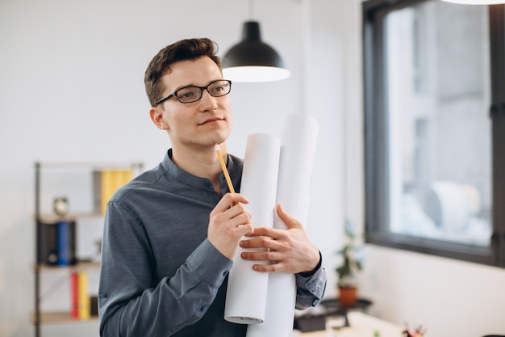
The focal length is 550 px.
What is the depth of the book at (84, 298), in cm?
366.6
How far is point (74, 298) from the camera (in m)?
3.676
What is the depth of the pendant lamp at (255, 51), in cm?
256.6
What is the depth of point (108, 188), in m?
3.721
